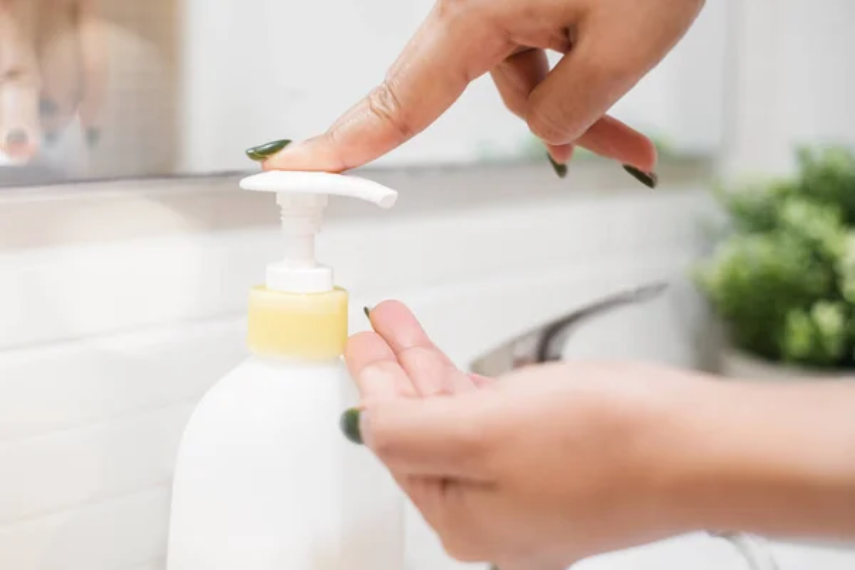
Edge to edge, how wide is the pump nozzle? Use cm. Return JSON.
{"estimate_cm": 4.9}
